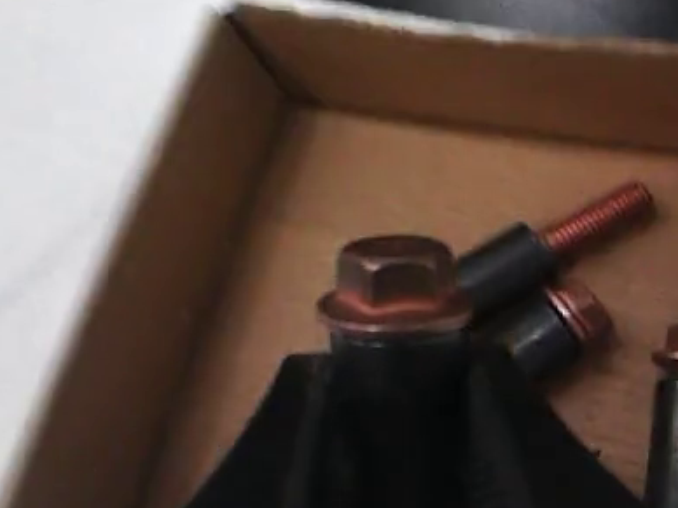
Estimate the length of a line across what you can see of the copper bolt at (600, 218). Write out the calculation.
Physical size ≈ 2.8 cm
Edge pixels: (547, 245), (650, 194)
Size in pixels = √((650 - 547)² + (245 - 194)²) = 115 px
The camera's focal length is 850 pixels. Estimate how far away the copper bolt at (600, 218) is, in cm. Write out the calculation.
Depth = focal length · physical size / size in pixels = 850 · 2.8 / 115 = 20.7 cm
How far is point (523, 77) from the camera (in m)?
0.199
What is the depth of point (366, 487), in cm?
10.3
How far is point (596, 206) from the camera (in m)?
0.205
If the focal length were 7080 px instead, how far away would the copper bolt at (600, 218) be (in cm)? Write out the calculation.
Depth = focal length · physical size / size in pixels = 7080 · 2.8 / 115 = 172.4 cm
